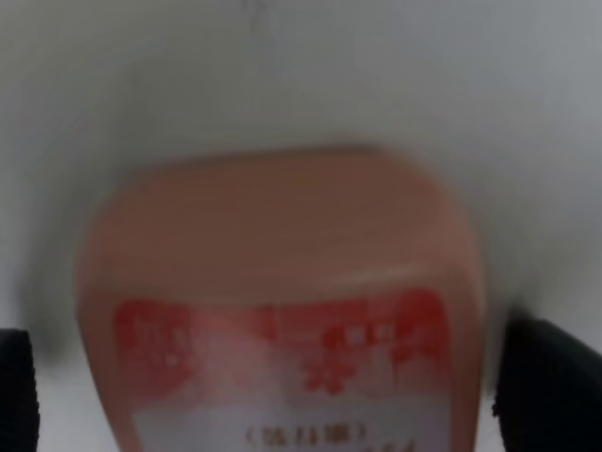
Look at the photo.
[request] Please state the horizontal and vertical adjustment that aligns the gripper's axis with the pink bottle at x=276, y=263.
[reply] You'd go 0.1 centimetres to the right and 2.7 centimetres up.
